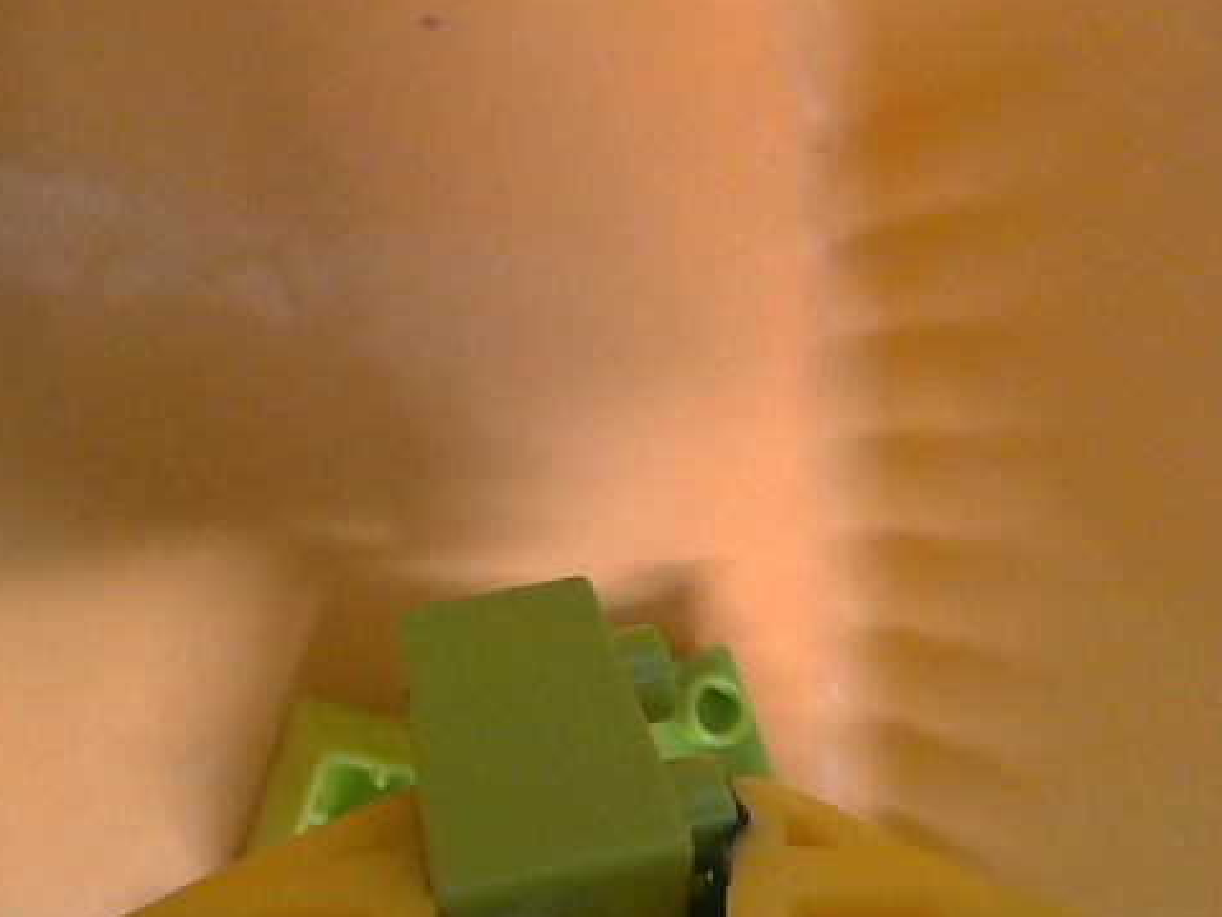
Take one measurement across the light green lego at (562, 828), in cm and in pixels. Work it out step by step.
True size ~ 1.9 cm
Edges: (428, 854), (680, 806)
Apparent size = sqrt((680 - 428)**2 + (854 - 806)**2) = 257 px
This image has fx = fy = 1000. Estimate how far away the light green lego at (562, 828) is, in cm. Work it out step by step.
Depth = focal length * true size / apparent size = 1000 * 1.9 / 257 = 7.4 cm
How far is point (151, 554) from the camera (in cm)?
11.8
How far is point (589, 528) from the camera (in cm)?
14.1
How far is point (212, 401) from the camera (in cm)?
12.0
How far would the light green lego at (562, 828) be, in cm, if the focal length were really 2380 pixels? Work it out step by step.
Depth = focal length * true size / apparent size = 2380 * 1.9 / 257 = 17.6 cm
